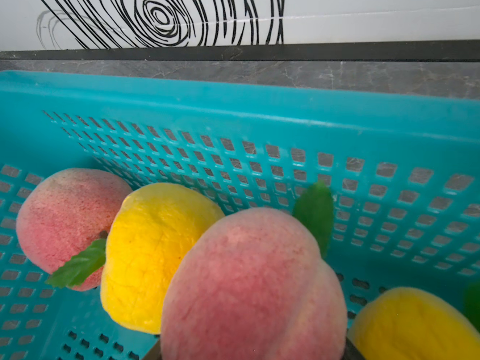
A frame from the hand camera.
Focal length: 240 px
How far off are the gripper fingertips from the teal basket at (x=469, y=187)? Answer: Around 3.3 inches
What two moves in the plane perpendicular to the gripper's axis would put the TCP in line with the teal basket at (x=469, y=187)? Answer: Right by 2.5 inches, up by 2.0 inches
